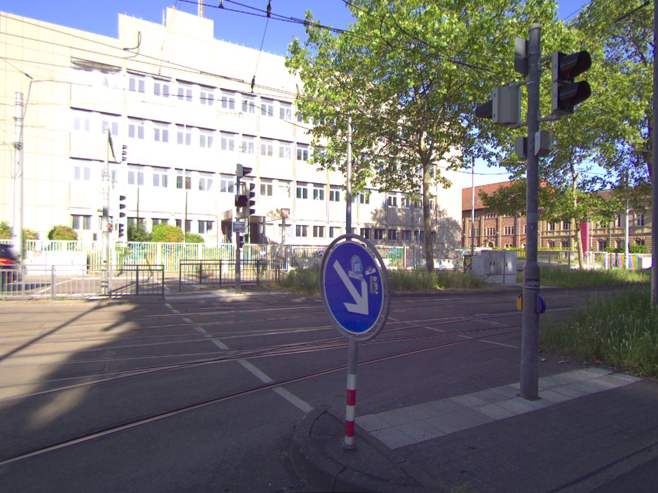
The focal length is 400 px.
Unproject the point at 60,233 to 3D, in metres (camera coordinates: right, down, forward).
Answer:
(-18.52, -0.83, 28.31)

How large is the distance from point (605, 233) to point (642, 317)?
7268 cm

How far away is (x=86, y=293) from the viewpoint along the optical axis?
11.5 metres

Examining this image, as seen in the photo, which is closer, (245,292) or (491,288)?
(245,292)

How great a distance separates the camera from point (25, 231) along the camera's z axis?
27.5 meters

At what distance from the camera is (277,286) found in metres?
14.8

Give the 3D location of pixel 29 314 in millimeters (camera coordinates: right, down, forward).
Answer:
(-6793, 1477, 9327)

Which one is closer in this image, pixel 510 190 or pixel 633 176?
pixel 510 190

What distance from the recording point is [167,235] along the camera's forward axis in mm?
31513

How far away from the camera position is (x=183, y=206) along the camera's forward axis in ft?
145

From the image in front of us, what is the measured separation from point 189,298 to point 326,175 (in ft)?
137

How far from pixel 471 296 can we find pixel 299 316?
23.7 ft

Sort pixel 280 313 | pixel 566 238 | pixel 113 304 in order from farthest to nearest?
pixel 566 238 → pixel 113 304 → pixel 280 313

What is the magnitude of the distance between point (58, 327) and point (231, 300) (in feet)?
14.8

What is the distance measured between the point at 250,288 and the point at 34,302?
601cm

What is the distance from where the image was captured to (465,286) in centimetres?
1577

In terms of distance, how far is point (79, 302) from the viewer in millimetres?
11055

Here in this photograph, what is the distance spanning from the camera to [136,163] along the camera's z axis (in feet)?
139

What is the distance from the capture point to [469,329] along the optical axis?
26.9 ft

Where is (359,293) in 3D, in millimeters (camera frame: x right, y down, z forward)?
(190, 279, 2522)

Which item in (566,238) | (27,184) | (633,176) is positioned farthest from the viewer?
(566,238)

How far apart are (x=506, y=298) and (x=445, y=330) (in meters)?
6.52

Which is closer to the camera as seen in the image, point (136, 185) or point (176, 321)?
point (176, 321)
